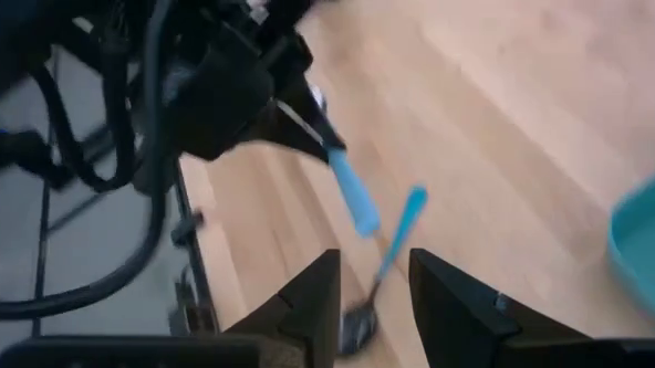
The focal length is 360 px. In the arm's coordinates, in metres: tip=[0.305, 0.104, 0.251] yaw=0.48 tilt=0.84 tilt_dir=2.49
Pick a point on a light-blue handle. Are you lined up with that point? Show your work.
Light-blue handle: pixel (361, 204)
Going straight down, the gripper lands at: (474, 318)
Error right in the picture ≈ -0.036 m
Error up in the picture ≈ 0.054 m
Picture right, in the arm's axes = (cos(yaw), sin(yaw)) = (cos(0.48), sin(0.48)) = (0.887, 0.462)
Picture up, in the arm's axes = (-sin(yaw), cos(yaw)) = (-0.462, 0.887)
Move = error right × picture right + error up × picture up = -0.036 × (0.887, 0.462) + 0.054 × (-0.462, 0.887) = (-0.057, 0.031) m
Target = tip + move = (0.305, 0.104) + (-0.057, 0.031) = (0.248, 0.135) m
Distance to move = √((-0.057)² + 0.031²) = 0.065 m
Lined up (within 0.02 m)? 0.065 ≥ 0.02, so no
